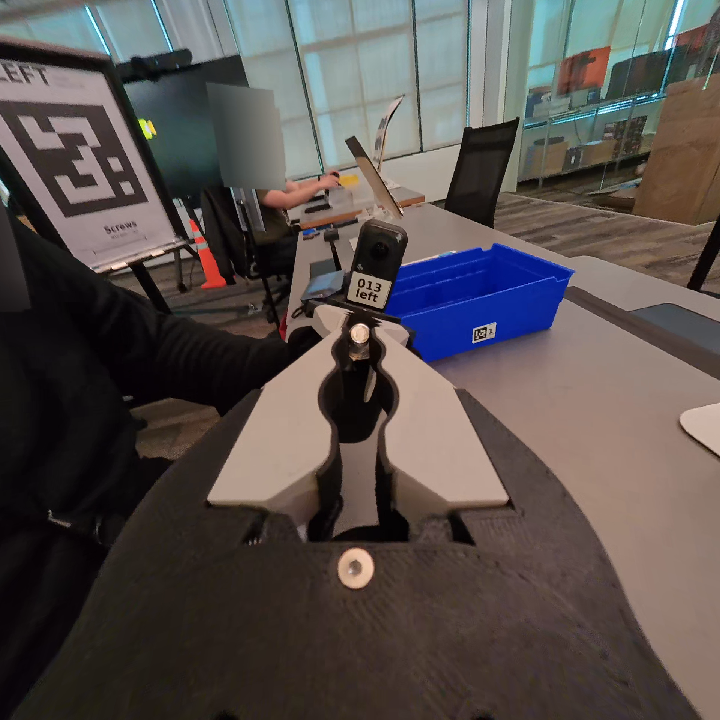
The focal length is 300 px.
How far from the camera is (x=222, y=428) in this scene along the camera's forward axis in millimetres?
80

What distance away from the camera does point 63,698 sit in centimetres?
4.0

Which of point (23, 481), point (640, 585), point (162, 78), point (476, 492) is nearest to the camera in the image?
point (476, 492)

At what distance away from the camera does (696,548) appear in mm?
246

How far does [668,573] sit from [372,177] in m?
1.23

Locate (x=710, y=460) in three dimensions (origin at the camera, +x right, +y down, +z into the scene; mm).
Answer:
(346, 100, 299)

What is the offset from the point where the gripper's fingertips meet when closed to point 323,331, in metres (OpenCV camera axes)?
(-0.023, -0.002, 0.030)

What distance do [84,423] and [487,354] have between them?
1.678ft

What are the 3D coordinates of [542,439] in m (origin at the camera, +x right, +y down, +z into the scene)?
(0.214, 0.093, 0.353)

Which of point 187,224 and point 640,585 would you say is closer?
point 640,585

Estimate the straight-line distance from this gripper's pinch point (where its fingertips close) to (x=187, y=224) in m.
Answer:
5.32

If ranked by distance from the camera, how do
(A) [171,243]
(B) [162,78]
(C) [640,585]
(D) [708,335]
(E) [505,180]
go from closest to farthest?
(C) [640,585] < (D) [708,335] < (A) [171,243] < (B) [162,78] < (E) [505,180]

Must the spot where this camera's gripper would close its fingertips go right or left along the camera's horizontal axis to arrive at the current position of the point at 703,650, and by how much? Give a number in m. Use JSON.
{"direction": "right", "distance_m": 0.228}

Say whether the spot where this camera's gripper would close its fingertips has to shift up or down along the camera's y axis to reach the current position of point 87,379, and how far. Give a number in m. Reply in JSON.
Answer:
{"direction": "down", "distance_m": 0.033}

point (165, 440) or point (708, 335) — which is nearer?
point (708, 335)

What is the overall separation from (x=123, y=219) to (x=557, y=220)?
385.0 cm

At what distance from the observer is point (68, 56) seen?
18.75 inches

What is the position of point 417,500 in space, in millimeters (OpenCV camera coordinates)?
(13, 32, 68)

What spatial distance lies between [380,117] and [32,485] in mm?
5563

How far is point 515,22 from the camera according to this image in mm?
3712

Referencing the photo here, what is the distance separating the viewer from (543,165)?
4326 mm

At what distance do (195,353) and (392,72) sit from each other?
5.41m

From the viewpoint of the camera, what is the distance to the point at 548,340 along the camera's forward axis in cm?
50.2

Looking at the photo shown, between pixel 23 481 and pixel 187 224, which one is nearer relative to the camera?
pixel 23 481

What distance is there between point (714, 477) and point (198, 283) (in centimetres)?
438.6

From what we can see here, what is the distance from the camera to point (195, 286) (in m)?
3.77

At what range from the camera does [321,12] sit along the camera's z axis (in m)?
3.65
